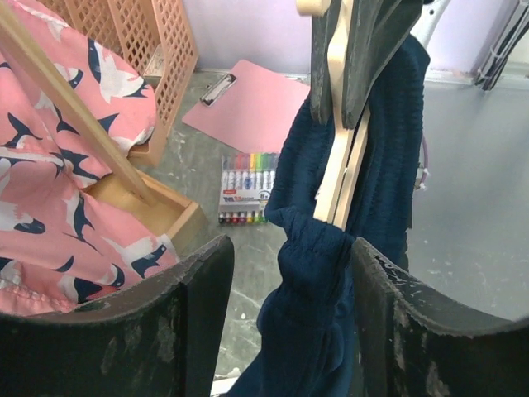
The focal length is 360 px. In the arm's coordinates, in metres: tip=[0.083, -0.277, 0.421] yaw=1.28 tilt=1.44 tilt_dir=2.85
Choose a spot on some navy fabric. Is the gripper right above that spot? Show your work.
Navy fabric: at (301, 365)
Spot straight below the gripper: (292, 247)
Error right in the image ~ 0.005 m
Error up in the image ~ -0.044 m
Image right, in the arm's axes = (cos(yaw), sin(yaw)) = (cos(1.28), sin(1.28)) = (0.287, 0.958)
Image up, in the arm's axes = (-sin(yaw), cos(yaw)) = (-0.958, 0.287)
Move = error right * image right + error up * image up = 0.005 * (0.287, 0.958) + (-0.044) * (-0.958, 0.287) = (0.044, -0.008) m
New position = tip + move = (0.083, -0.277) + (0.044, -0.008) = (0.127, -0.285) m
Length of the move = sqrt(0.044**2 + (-0.008)**2) = 0.045 m
Lined up (within 0.02 m)? 0.045 >= 0.02, so no
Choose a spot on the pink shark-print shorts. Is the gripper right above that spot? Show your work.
Pink shark-print shorts: at (53, 248)
Spot straight below the gripper: (292, 247)
Error right in the image ~ -0.219 m
Error up in the image ~ 0.062 m
Image right, in the arm's axes = (cos(yaw), sin(yaw)) = (cos(1.28), sin(1.28)) = (0.287, 0.958)
Image up, in the arm's axes = (-sin(yaw), cos(yaw)) = (-0.958, 0.287)
Move = error right * image right + error up * image up = -0.219 * (0.287, 0.958) + 0.062 * (-0.958, 0.287) = (-0.122, -0.192) m
New position = tip + move = (0.083, -0.277) + (-0.122, -0.192) = (-0.039, -0.469) m
Length of the move = sqrt((-0.122)**2 + (-0.192)**2) = 0.227 m
Lined up (within 0.02 m)? 0.227 >= 0.02, so no
